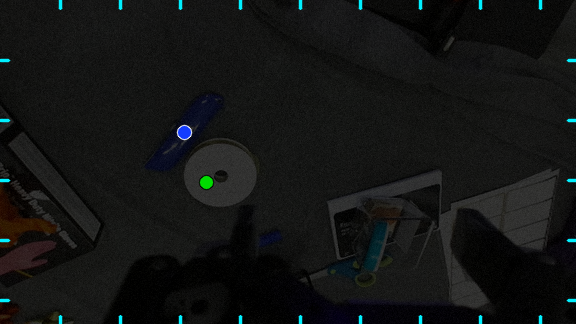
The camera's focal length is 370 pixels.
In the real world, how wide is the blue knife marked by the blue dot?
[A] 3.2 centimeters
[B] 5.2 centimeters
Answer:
[A]
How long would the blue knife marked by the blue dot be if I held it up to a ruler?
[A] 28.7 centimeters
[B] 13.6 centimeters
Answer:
[B]
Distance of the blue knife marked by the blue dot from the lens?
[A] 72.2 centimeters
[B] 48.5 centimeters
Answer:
[B]
